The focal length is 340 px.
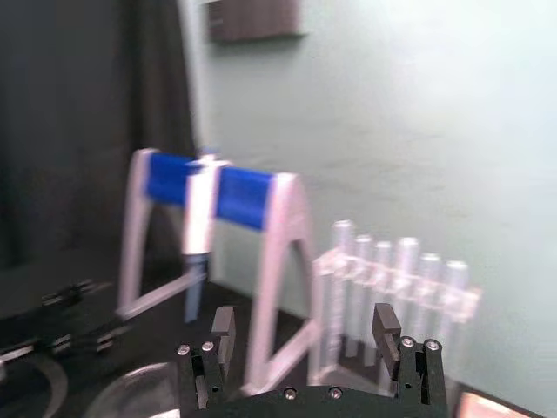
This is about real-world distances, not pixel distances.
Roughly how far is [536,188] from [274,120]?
0.550m

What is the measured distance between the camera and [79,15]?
0.721m

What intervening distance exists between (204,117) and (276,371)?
0.720 metres

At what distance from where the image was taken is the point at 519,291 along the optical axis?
0.645 m

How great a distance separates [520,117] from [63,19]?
892 mm

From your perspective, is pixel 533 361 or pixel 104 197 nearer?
pixel 533 361

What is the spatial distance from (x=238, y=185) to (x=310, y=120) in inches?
16.40

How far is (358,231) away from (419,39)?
407 millimetres

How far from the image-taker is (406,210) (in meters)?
0.720

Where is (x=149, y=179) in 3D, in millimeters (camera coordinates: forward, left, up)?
(540, 203, 47)

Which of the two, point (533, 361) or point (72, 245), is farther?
point (72, 245)

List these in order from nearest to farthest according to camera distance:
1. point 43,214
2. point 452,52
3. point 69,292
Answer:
point 69,292
point 452,52
point 43,214

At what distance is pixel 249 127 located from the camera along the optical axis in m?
0.884

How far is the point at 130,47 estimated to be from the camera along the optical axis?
80.1 centimetres

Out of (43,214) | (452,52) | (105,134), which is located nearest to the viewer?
(452,52)

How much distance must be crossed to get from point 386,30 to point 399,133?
7.74 inches

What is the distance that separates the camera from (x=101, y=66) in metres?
0.770

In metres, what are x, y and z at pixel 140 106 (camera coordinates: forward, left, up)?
(0.840, 0.338, 0.254)

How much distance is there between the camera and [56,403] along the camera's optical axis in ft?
1.362

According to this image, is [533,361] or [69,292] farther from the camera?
[533,361]

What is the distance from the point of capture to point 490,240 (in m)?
0.648

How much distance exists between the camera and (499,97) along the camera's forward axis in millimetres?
579

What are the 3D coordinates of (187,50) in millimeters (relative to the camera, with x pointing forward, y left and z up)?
(872, 230, 406)
